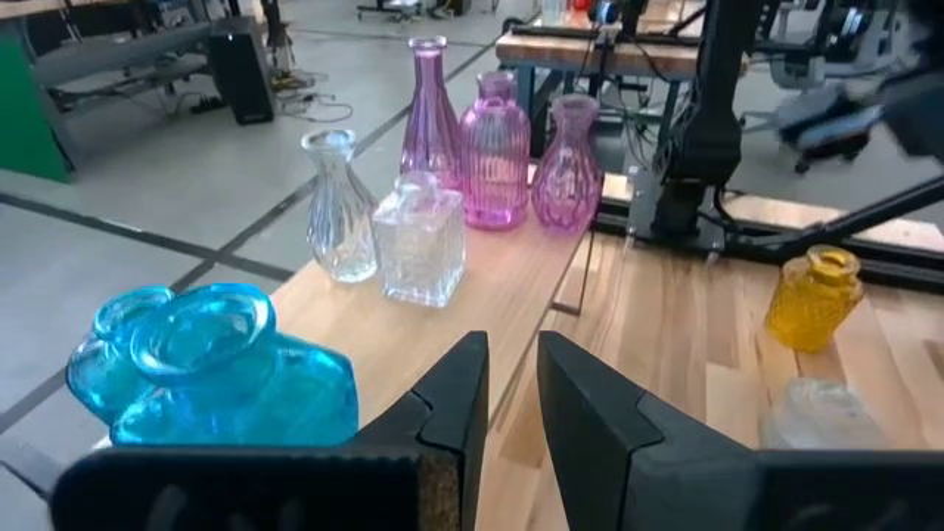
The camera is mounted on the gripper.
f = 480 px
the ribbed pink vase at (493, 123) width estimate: 55 mm
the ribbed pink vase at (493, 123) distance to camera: 380 mm
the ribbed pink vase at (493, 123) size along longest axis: 128 mm
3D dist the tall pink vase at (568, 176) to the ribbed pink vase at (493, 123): 75 mm
